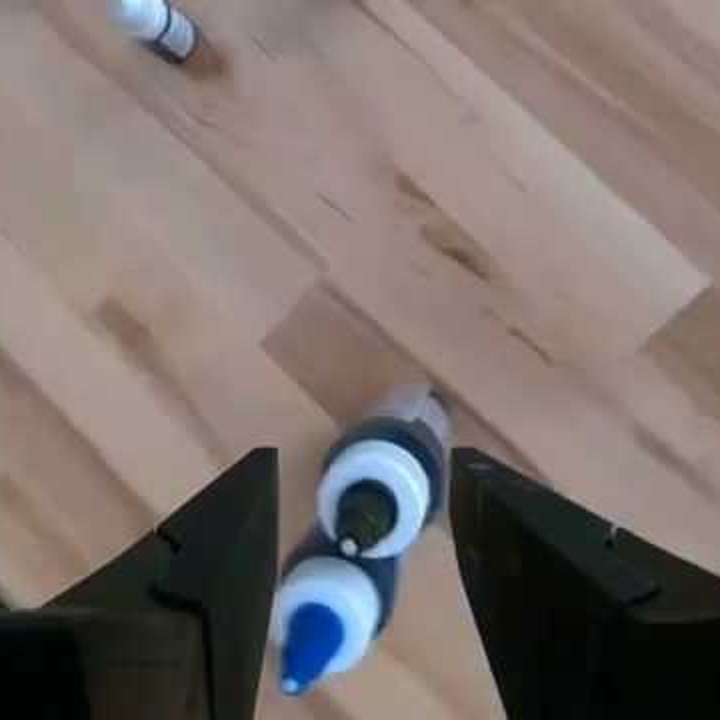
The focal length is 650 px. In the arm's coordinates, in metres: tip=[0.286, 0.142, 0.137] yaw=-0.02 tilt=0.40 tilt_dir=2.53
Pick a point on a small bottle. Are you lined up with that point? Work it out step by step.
Small bottle: pixel (381, 491)
Going straight down, the gripper lands at: (456, 362)
Error right in the picture ≈ -0.008 m
Error up in the picture ≈ -0.019 m
Picture right, in the arm's axes = (cos(yaw), sin(yaw)) = (cos(-0.02), sin(-0.02)) = (1.000, -0.020)
Picture up, in the arm's axes = (-sin(yaw), cos(yaw)) = (0.020, 1.000)
Move = error right × picture right + error up × picture up = -0.008 × (1.000, -0.020) + (-0.019) × (0.020, 1.000) = (-0.008, -0.019) m
Goal = tip + move = (0.286, 0.142) + (-0.008, -0.019) = (0.278, 0.123) m
Length of the move = √((-0.008)² + (-0.019)²) = 0.021 m
Lined up (within 0.02 m)? 0.021 ≥ 0.02, so no
